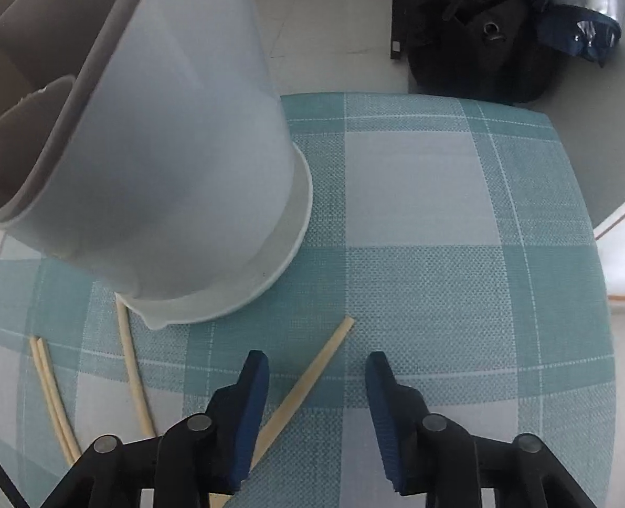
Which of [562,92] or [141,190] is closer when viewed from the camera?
[141,190]

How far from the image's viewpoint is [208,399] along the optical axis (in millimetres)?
124

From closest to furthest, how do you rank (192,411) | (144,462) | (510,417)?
1. (144,462)
2. (510,417)
3. (192,411)

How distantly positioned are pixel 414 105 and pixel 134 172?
0.560 feet

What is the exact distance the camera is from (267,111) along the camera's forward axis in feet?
0.278

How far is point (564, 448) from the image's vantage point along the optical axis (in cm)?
8.9

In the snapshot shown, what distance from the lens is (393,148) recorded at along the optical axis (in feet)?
0.538

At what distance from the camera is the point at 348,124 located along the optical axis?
176mm

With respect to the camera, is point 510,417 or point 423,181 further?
point 423,181

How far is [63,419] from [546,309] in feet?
0.835

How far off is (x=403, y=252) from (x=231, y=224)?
0.078 metres

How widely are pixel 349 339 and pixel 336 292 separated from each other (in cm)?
2.1

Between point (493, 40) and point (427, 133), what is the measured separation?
0.156 meters

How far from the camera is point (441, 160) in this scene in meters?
0.157

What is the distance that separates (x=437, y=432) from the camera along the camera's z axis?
0.070m

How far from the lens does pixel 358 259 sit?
0.462 ft

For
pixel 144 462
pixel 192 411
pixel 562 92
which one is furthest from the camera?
pixel 562 92

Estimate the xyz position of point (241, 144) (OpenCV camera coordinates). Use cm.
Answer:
(-1.8, -2.9, 7.9)

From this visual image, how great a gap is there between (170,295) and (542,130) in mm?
227

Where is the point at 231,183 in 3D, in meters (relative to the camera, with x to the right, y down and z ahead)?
(-0.022, -0.019, 0.084)

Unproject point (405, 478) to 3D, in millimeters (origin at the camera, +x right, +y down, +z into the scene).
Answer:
(22, 52, 60)

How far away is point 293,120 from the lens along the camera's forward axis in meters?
0.182

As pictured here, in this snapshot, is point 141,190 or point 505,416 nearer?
point 141,190
